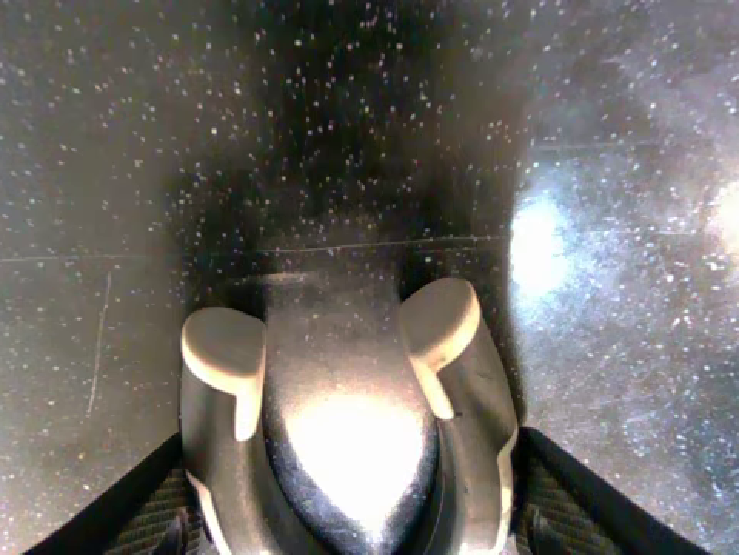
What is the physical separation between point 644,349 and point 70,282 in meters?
0.100

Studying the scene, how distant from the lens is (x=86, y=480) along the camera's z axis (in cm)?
9.6

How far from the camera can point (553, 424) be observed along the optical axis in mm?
99

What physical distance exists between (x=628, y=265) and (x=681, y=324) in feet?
0.057

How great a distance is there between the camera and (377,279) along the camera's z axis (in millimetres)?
82

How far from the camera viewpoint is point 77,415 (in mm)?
89

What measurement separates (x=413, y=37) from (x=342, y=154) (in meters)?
0.018

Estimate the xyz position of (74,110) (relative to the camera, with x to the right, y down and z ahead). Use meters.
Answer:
(-0.041, -0.023, 0.067)

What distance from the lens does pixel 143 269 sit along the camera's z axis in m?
0.078

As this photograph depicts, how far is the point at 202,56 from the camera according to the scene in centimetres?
6.5

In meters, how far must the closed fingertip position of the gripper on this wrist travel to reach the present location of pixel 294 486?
0.013

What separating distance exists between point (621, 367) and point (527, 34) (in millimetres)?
61

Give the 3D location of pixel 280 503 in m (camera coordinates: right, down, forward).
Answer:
(-0.017, 0.043, 0.094)

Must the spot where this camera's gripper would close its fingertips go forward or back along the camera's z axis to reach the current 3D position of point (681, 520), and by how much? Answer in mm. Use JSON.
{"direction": "forward", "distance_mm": 19}

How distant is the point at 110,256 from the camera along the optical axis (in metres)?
0.076

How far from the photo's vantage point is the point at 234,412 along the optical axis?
0.075 meters

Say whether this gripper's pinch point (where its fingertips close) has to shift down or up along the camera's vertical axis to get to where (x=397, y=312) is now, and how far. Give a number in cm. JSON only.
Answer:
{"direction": "up", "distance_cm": 3.0}

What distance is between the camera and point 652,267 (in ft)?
0.280

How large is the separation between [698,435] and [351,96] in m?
0.096

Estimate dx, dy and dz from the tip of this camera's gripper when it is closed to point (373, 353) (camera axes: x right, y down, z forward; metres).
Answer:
(0.005, -0.023, -0.008)

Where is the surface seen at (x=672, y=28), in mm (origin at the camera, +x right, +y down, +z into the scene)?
(41, -34, 69)

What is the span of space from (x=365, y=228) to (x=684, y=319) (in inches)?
2.35
